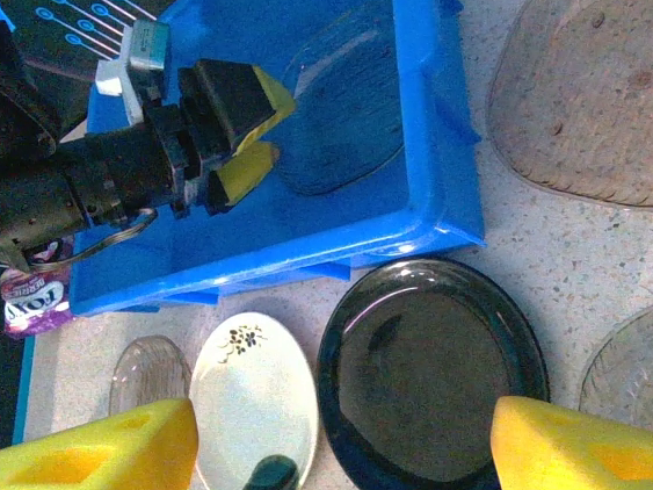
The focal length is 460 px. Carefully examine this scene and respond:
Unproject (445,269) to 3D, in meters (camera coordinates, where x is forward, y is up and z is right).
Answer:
(0.264, -0.015, 0.070)

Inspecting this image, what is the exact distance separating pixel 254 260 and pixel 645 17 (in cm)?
24.6

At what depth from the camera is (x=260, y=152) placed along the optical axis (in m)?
0.379

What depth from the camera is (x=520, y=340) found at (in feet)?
0.753

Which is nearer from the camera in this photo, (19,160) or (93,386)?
(19,160)

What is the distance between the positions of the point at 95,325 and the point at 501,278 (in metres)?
0.518

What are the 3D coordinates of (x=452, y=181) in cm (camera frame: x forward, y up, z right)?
(23.4, 3.3, 6.5)

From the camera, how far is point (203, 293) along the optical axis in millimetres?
387

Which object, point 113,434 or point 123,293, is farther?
point 123,293

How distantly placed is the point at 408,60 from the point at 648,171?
133mm

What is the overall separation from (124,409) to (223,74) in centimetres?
37.5

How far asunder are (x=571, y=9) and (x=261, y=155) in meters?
0.238

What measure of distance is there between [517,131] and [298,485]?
0.269m

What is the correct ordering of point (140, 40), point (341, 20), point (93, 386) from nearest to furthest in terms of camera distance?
point (140, 40) < point (341, 20) < point (93, 386)

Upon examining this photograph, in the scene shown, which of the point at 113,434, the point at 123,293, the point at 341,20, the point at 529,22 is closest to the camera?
the point at 113,434

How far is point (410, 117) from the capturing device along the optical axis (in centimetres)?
20.3

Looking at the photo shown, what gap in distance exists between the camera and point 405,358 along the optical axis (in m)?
0.285

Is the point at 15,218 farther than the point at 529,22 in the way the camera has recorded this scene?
No

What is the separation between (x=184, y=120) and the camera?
28.3 centimetres

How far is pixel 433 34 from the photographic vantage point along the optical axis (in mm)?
205

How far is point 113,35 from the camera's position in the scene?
573 millimetres

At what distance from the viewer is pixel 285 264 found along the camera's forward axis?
243 millimetres

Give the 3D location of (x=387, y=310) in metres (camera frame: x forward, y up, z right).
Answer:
(0.297, -0.043, 0.040)
